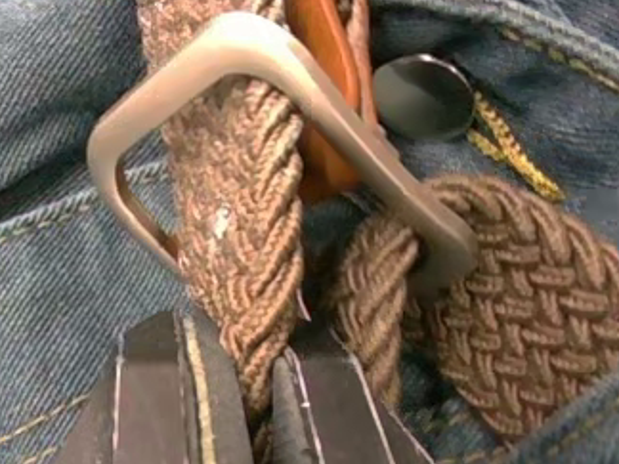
pixel x=480, y=73 depth estimate (centimetres) = 10.3
pixel x=602, y=214 depth from viewpoint (centimetres) = 10.2
depth of pixel x=163, y=46 (centimetres) = 9.5
estimated 3D distance, pixel x=602, y=214 to pixel x=277, y=377 (centimetres) = 5.1
farther item, pixel x=425, y=153 vs pixel x=277, y=377 = pixel x=425, y=153
measured distance pixel x=570, y=105 to pixel x=163, y=46 (centimetres) = 5.2
Euclidean pixel x=610, y=58–pixel x=425, y=153 (centimetres) = 2.4
pixel x=570, y=105 range from camera (centimetres) = 10.2
